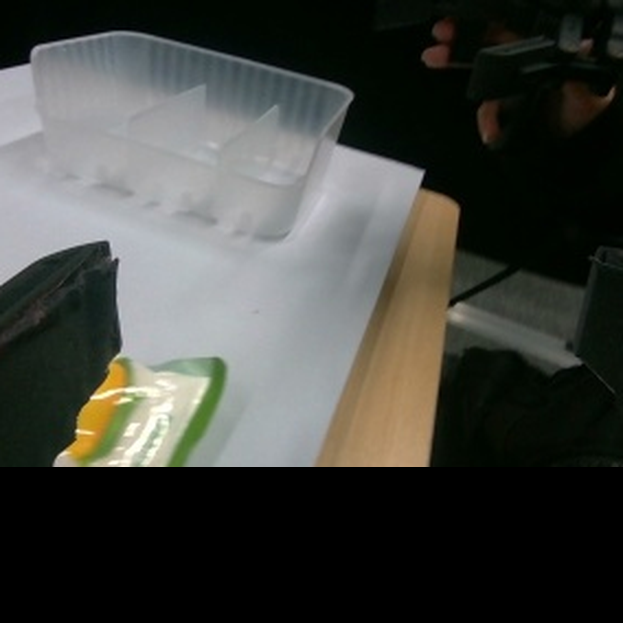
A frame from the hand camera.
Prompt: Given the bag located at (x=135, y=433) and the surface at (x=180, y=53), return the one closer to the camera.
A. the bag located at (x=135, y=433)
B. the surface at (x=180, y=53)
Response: A

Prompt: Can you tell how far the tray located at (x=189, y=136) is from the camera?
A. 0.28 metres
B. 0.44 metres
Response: B

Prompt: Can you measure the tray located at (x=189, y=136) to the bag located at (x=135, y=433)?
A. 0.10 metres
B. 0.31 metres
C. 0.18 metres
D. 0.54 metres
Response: B

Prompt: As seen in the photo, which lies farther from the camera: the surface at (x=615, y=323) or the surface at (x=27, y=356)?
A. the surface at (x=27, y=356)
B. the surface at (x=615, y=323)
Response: B

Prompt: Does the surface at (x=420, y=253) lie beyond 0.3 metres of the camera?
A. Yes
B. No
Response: A

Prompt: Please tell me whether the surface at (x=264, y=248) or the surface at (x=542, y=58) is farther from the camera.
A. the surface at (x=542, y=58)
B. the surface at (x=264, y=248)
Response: B

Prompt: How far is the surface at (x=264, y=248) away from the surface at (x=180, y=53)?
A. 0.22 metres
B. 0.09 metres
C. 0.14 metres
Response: A

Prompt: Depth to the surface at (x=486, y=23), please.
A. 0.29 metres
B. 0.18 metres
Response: A

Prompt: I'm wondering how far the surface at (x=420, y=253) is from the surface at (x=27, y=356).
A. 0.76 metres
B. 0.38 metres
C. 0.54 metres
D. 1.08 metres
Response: B

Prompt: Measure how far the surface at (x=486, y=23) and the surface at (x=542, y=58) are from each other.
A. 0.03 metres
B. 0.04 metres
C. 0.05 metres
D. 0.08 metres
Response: D

